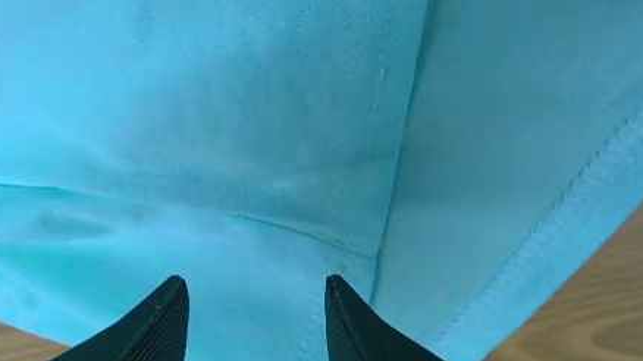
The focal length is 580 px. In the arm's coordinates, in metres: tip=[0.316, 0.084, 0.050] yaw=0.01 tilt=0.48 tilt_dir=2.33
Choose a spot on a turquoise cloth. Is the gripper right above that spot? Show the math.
Turquoise cloth: at (94, 78)
Spot straight below the gripper: (295, 221)
Gap right in the image ≈ -0.052 m
Gap up in the image ≈ 0.046 m
Image right, in the arm's axes = (cos(yaw), sin(yaw)) = (cos(0.01), sin(0.01)) = (1.000, 0.010)
Image up, in the arm's axes = (-sin(yaw), cos(yaw)) = (-0.010, 1.000)
Move = gap right · image right + gap up · image up = -0.052 · (1.000, 0.010) + 0.046 · (-0.010, 1.000) = (-0.052, 0.045) m
Goal = tip + move = (0.316, 0.084) + (-0.052, 0.045) = (0.264, 0.129) m
Distance to move = √((-0.052)² + 0.045²) = 0.069 m
Lined up (within 0.02 m)? 0.069 ≥ 0.02, so no
